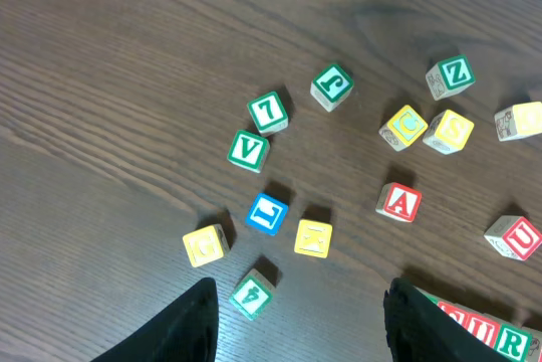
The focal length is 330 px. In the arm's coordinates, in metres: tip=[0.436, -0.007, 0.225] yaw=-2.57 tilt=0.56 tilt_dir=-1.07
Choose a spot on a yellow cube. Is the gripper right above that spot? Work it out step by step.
Yellow cube: at (313, 231)
Going straight down, the gripper lands at: (287, 240)
Error right in the image ~ 0.022 m
Error up in the image ~ 0.010 m
Image right, in the arm's axes = (cos(yaw), sin(yaw)) = (cos(-2.57), sin(-2.57)) = (-0.841, -0.541)
Image up, in the arm's axes = (-sin(yaw), cos(yaw)) = (0.541, -0.841)
Move = error right * image right + error up * image up = 0.022 * (-0.841, -0.541) + 0.010 * (0.541, -0.841) = (-0.013, -0.020) m
New position = tip + move = (0.436, -0.007) + (-0.013, -0.020) = (0.423, -0.027) m
Length of the move = sqrt((-0.013)**2 + (-0.020)**2) = 0.024 m
Lined up (within 0.02 m)? 0.024 >= 0.02, so no
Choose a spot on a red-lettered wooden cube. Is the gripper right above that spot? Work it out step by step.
Red-lettered wooden cube: at (398, 202)
Going straight down, the gripper lands at: (287, 240)
Error right in the image ~ 0.101 m
Error up in the image ~ 0.036 m
Image right, in the arm's axes = (cos(yaw), sin(yaw)) = (cos(-2.57), sin(-2.57)) = (-0.841, -0.541)
Image up, in the arm's axes = (-sin(yaw), cos(yaw)) = (0.541, -0.841)
Move = error right * image right + error up * image up = 0.101 * (-0.841, -0.541) + 0.036 * (0.541, -0.841) = (-0.065, -0.085) m
New position = tip + move = (0.436, -0.007) + (-0.065, -0.085) = (0.371, -0.092) m
Length of the move = sqrt((-0.065)**2 + (-0.085)**2) = 0.107 m
Lined up (within 0.02 m)? 0.107 >= 0.02, so no
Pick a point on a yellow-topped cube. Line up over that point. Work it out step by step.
Yellow-topped cube: at (404, 127)
Going straight down, the gripper lands at: (287, 240)
Error right in the image ~ 0.107 m
Error up in the image ~ 0.107 m
Image right, in the arm's axes = (cos(yaw), sin(yaw)) = (cos(-2.57), sin(-2.57)) = (-0.841, -0.541)
Image up, in the arm's axes = (-sin(yaw), cos(yaw)) = (0.541, -0.841)
Move = error right * image right + error up * image up = 0.107 * (-0.841, -0.541) + 0.107 * (0.541, -0.841) = (-0.032, -0.148) m
New position = tip + move = (0.436, -0.007) + (-0.032, -0.148) = (0.404, -0.155) m
Length of the move = sqrt((-0.032)**2 + (-0.148)**2) = 0.151 m
Lined up before moving (within 0.02 m)? 0.151 >= 0.02, so no
